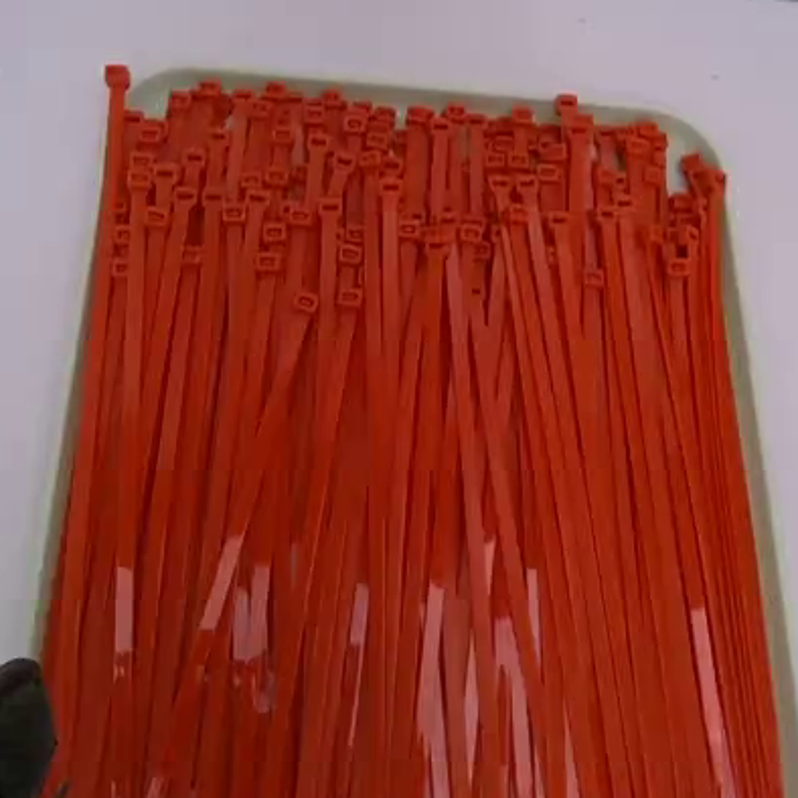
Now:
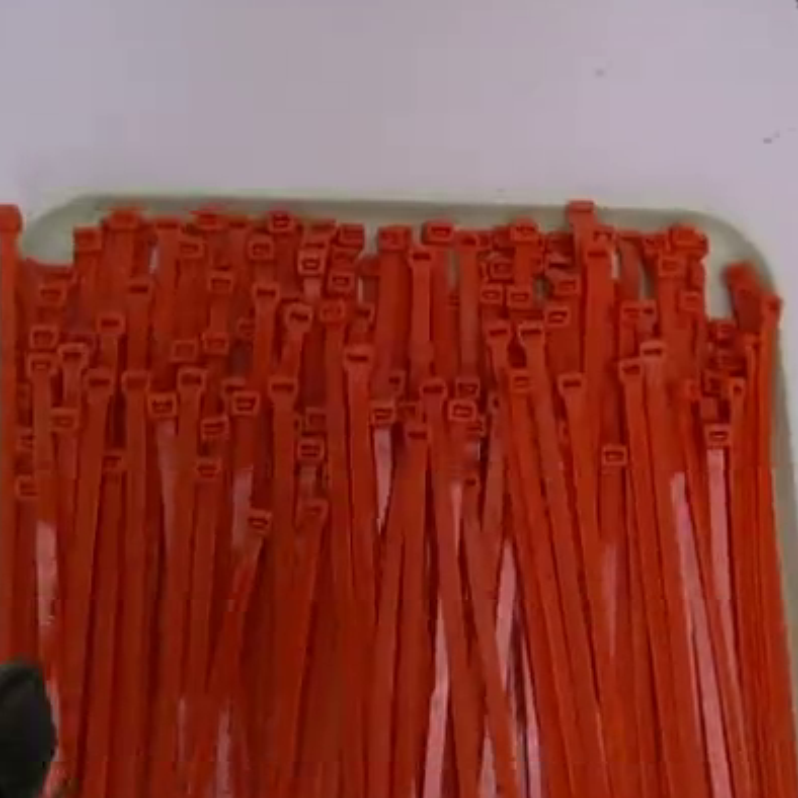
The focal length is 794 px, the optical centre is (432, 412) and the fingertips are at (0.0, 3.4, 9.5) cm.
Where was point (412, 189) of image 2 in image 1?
[432, 90]
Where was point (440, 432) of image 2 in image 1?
[454, 247]
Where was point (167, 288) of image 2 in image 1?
[240, 136]
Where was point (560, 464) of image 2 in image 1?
[550, 281]
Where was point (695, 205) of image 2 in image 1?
[657, 107]
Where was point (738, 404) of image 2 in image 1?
[693, 247]
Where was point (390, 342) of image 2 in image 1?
[413, 191]
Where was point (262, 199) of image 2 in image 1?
[316, 81]
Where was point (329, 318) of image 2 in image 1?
[367, 163]
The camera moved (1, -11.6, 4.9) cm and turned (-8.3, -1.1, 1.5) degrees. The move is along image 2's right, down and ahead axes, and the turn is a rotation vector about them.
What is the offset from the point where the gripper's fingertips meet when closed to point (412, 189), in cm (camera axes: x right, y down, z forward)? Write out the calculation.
Same point in image 1: (432, 90)
Lens distortion: small
Without the rotation = (432, 90) rotated by (8.3, 1.1, -1.5) degrees = (437, -53)
Shift in y = -53 - 189 = -242 px
Pixels from centre = -53 - 412 = -465 px
Depth = (focal length * move down - pixels from centre * move ahead) / shift = (794 * (-11.6) - (-465) * 4.9) / (-242) = (-9210.4 - (-2278.5)) / (-242) = -6931.9 / (-242) = 28.6 cm
Right of the camera = (x - centre x) * depth / focal length = (412 - 432) * 28.6 / 794 = -0.7 cm
Down from the camera = (y - centre y) * depth / focal length = (189 - 412) * 28.6 / 794 = -8.0 cm
From the fingertips = (right, down, depth) - fingertips = (-0.7, -8.0, 28.6) - (0.0, 3.4, 9.5) = (-0.7, -11.4, 19.1) cm
Would the fingertips close on that exact spot? no
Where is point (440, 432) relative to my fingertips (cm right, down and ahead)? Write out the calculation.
Same point in image 1: (454, 247)
Lens distortion: small
Without the rotation = (454, 247) rotated by (8.3, 1.1, -1.5) degrees = (464, 121)
Shift in y = 121 - 432 = -311 px
Pixels from centre = 121 - 412 = -291 px
Depth = (focal length * move down - pixels from centre * move ahead) / shift = (794 * (-11.6) - (-291) * 4.9) / (-311) = (-9210.4 - (-1425.9)) / (-311) = -7784.5 / (-311) = 25.0 cm
Right of the camera = (x - centre x) * depth / focal length = (440 - 432) * 25.0 / 794 = 0.3 cm
Down from the camera = (y - centre y) * depth / focal length = (432 - 412) * 25.0 / 794 = 0.6 cm
From the fingertips = (right, down, depth) - fingertips = (0.3, 0.6, 25.0) - (0.0, 3.4, 9.5) = (0.3, -2.8, 15.5) cm
Would the fingertips close on that exact spot? no
